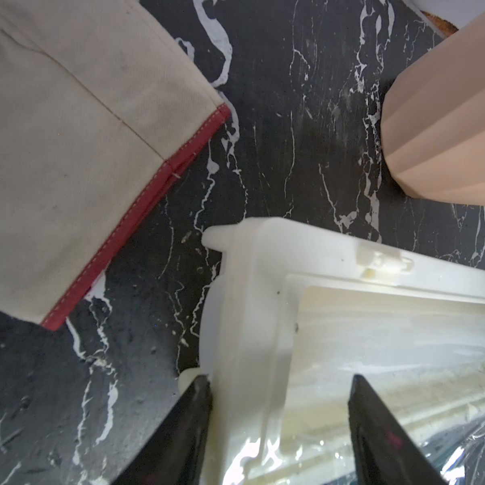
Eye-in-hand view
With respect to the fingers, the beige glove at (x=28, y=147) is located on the left.
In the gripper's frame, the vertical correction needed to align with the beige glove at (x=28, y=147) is 7 cm up.
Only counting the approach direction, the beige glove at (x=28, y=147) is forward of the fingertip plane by 5 cm.
